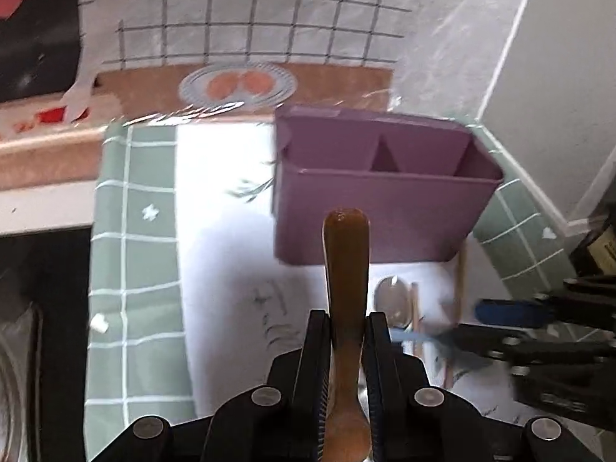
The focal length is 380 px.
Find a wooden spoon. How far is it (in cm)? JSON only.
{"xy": [344, 230], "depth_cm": 9.3}
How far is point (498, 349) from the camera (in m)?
0.206
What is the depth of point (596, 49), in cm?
29.8
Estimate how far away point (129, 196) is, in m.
0.300
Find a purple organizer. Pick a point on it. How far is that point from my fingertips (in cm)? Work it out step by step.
Where the fingertips would meet: pixel (343, 320), depth: about 13.1 cm
Purple organizer: pixel (421, 177), depth: about 27.7 cm
Forward = object depth - fingertip depth = 27.7 - 13.1 = 14.6 cm
Right of the fingertips: about 5.7 cm
Down from the fingertips: about -6.6 cm
Total distance = sqrt(forward^2 + right^2 + down^2) = sqrt(14.6^2 + 5.7^2 + (-6.6)^2) = 17.0 cm
